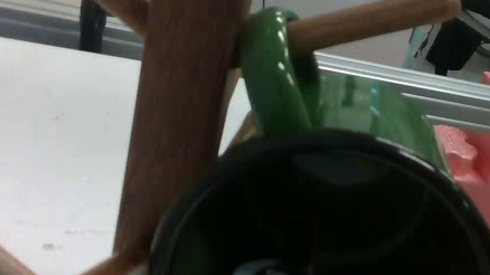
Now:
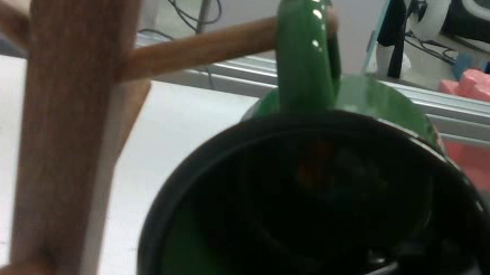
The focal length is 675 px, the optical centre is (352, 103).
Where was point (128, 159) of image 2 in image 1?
hidden
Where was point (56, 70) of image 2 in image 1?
[174, 53]
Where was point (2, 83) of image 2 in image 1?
[60, 74]
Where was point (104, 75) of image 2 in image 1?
[221, 57]
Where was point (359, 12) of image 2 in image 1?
hidden
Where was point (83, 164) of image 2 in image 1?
[194, 149]
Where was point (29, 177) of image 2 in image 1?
[140, 161]
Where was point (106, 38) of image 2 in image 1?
[226, 19]
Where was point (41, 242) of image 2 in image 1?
[148, 227]
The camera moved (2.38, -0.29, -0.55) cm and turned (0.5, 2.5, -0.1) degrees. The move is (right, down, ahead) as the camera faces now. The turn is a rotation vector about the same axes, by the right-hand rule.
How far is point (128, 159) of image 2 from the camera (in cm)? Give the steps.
Match in image 1: hidden, so can't triangulate
Estimated depth ≈ 61.8 cm
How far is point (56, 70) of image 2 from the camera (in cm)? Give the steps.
Match in image 1: (174, 53)
Lens distortion: small
Without the rotation = (174, 53) rotated by (-0.5, -2.5, 0.1) degrees = (142, 58)
Parallax in x = 142 − 56 = 86 px
Pixels from centre = 142 − 352 = -210 px
Depth = (focal length × move right − pixels from centre × move ahead) / parallax = (675 × 2.38 − (-210) × (-0.55)) / 86 = (1606.5 − 115.5) / 86 = 1491 / 86 = 17.3 cm
